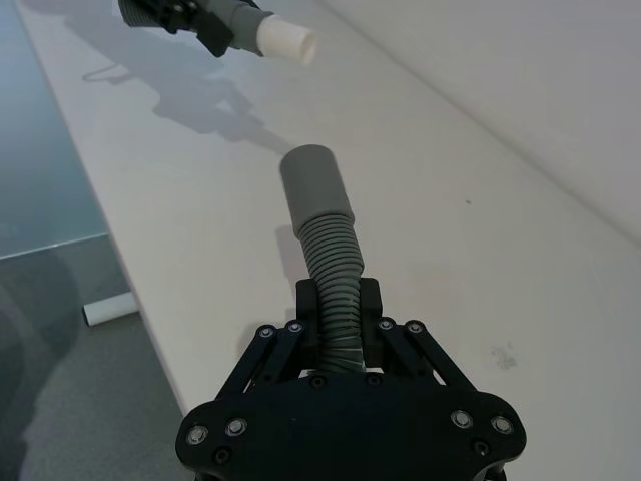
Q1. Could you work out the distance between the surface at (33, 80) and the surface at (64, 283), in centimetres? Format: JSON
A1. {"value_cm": 53.0}

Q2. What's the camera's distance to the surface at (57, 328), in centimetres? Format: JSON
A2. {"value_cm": 97.9}

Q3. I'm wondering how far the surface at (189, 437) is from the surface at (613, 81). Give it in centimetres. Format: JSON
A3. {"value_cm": 48.1}

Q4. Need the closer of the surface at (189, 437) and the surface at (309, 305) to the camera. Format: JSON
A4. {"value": "surface at (189, 437)"}

